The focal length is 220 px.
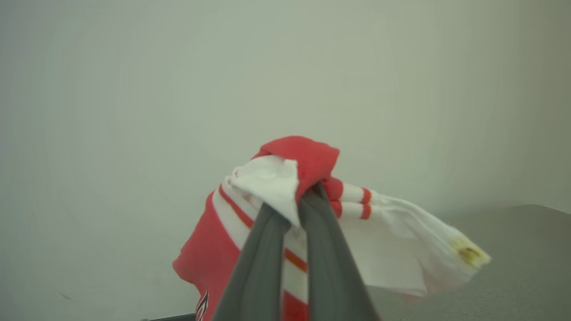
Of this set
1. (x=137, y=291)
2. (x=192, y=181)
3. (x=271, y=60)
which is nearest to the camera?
(x=271, y=60)

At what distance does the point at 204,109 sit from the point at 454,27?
0.618 m

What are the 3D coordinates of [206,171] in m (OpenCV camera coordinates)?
(-0.203, 0.030, 0.565)

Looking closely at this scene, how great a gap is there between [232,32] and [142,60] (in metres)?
0.198

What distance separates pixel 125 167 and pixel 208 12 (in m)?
0.407

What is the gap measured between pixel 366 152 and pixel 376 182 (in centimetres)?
10.0

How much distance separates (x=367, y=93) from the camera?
54.3cm

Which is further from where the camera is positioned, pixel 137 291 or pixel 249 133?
pixel 137 291

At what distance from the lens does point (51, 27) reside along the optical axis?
1.366 ft

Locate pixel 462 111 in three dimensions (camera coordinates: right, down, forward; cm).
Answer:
(47.5, -13.1, 59.3)

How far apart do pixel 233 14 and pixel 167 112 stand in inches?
10.06

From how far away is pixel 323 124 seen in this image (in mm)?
556

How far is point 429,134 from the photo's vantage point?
1.979 feet

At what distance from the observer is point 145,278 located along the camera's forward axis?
65.2cm

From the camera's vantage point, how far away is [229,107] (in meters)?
0.516

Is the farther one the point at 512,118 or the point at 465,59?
the point at 512,118

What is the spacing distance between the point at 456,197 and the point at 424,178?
149mm

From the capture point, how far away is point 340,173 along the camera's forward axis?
0.609m

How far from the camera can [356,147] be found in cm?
58.9

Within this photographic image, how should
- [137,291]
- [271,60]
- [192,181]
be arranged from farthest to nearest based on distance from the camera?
[137,291]
[192,181]
[271,60]

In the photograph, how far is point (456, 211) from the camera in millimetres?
714

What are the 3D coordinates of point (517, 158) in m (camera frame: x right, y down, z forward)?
(0.721, -0.003, 0.674)

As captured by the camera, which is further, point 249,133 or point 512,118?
point 512,118
